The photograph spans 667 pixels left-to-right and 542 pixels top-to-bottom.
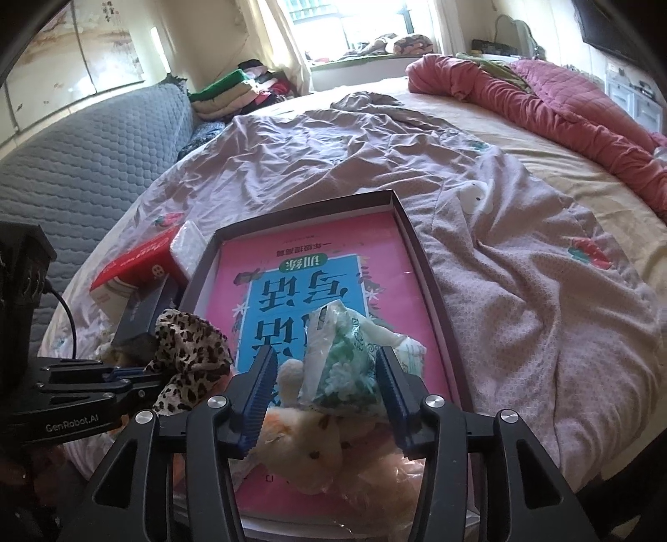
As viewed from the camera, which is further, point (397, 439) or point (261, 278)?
point (261, 278)

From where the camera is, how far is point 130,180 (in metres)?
0.791

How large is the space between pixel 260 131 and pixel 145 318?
0.667m

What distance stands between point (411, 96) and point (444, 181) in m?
0.791

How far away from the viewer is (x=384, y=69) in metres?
2.002

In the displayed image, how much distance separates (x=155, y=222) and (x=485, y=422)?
0.640 metres

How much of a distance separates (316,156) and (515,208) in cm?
38.2

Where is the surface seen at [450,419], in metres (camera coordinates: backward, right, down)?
(-0.065, 0.037, 0.041)

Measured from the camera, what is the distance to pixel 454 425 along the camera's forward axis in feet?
0.205

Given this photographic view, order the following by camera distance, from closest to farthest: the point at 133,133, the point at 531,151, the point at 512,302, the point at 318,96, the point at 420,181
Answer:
the point at 512,302
the point at 420,181
the point at 531,151
the point at 133,133
the point at 318,96

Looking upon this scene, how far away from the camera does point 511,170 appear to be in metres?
0.266

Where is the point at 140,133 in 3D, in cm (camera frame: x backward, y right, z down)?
(-85.2, -93.5, -75.7)

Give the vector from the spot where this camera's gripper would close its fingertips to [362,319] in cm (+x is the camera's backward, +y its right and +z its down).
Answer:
(0.0, 1.6, -1.9)

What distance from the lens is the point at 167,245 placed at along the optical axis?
0.226 m

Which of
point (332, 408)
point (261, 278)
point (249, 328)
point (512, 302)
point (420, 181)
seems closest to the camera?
point (332, 408)

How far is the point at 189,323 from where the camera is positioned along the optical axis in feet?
0.492

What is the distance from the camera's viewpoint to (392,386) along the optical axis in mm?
87

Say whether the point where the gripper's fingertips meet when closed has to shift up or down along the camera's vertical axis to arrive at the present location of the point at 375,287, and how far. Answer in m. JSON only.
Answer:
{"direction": "up", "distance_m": 0.035}

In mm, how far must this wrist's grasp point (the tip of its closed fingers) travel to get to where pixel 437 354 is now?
87

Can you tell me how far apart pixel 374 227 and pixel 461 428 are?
0.234 metres

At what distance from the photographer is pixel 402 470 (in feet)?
0.300

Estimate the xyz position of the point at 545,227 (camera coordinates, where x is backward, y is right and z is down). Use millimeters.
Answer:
(-212, 248, -67)

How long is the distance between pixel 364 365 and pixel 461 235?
17.2cm

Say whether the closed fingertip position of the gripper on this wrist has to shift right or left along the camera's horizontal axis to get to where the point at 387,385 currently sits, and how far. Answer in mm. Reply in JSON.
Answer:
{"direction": "right", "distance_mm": 21}

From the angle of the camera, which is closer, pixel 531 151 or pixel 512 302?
pixel 512 302

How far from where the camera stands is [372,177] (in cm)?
35.7

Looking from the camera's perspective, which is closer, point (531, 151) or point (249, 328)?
point (249, 328)
